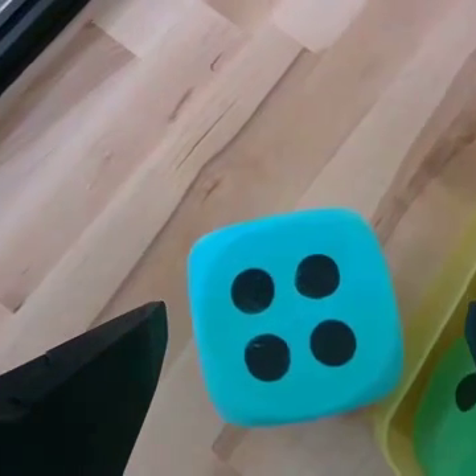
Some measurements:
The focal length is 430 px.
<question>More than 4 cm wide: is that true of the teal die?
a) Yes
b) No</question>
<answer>a</answer>
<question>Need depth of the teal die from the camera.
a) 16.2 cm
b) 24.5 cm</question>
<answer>a</answer>
